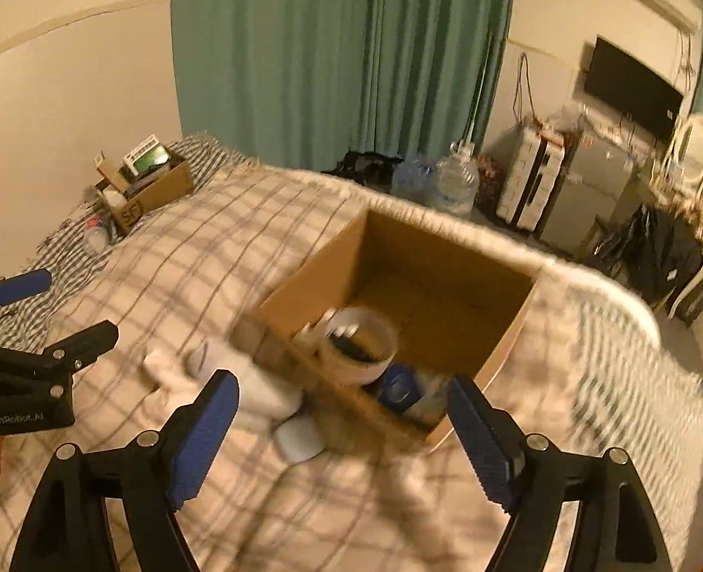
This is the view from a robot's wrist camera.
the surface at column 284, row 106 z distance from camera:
1357mm.
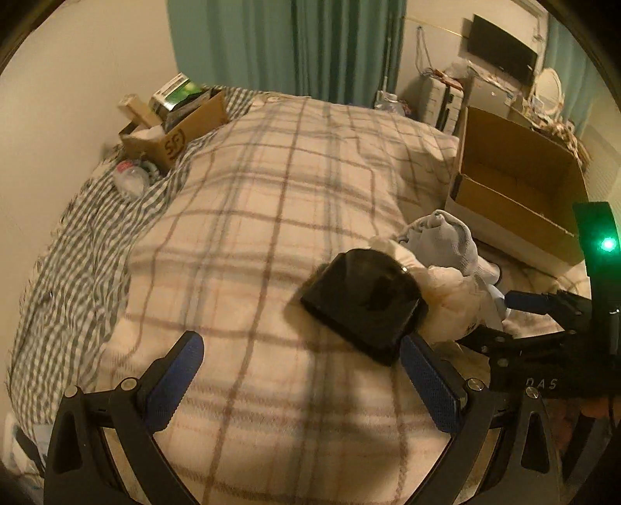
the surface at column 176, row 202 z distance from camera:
220mm.
